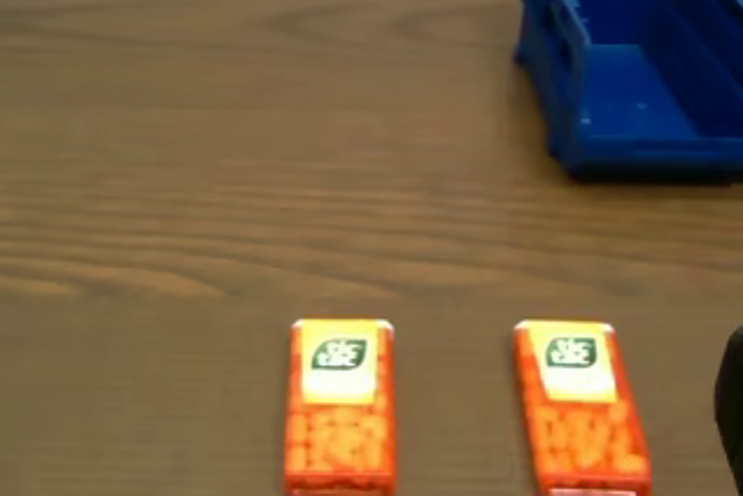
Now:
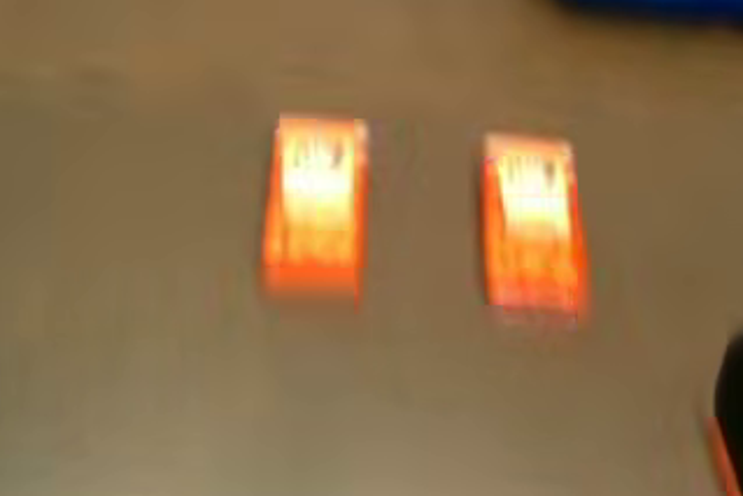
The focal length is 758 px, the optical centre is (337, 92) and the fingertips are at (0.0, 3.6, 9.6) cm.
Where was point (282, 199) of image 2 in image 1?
[302, 400]
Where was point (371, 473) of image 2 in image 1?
out of view
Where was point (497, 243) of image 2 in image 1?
[542, 428]
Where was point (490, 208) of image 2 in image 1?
[529, 390]
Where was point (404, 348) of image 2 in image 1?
out of view
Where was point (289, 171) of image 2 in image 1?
[309, 370]
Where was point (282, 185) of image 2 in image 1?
[302, 386]
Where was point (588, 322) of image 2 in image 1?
out of view
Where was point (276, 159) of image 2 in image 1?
[293, 360]
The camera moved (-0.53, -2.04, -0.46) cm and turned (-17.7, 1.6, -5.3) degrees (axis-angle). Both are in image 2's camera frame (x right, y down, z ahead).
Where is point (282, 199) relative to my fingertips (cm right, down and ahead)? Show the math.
Same point in image 1: (302, 400)
Lens distortion: small
With the camera's turn undone = (302, 400) rotated by (17.7, -1.6, 5.3) degrees = (268, 146)
Parallax in y = 146 - 199 = -53 px
Pixels from centre = 146 - 92 = 54 px
Depth = (focal length × move down - pixels from centre × move ahead) / parallax = (758 × (-2.04) - 54 × (-0.46)) / (-53) = (-1546.32 - (-24.84)) / (-53) = -1521.48 / (-53) = 28.7 cm
Right of the camera = (x - centre x) × depth / focal length = (282 - 337) × 28.7 / 758 = -2.1 cm
Down from the camera = (y - centre y) × depth / focal length = (199 - 92) × 28.7 / 758 = 4.1 cm
Offset = (right, down, depth) - fingertips = (-2.1, 4.1, 28.7) - (0.0, 3.6, 9.6) = (-2.1, 0.5, 19.1) cm
If I closed now, would that point be between the fingertips? no
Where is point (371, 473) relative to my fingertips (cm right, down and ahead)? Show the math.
Same point in image 1: out of view, so can't triangulate
Depth ≈ 24.1 cm
Right of the camera = (x - centre x) × depth / focal length = (371 - 337) × 24.1 / 758 = 1.1 cm
Down from the camera = (y - centre y) × depth / focal length = (473 - 92) × 24.1 / 758 = 12.1 cm
Offset = (right, down, depth) - fingertips = (1.1, 12.1, 24.1) - (0.0, 3.6, 9.6) = (1.1, 8.5, 14.5) cm
If I closed now, would that point be between the fingertips? no
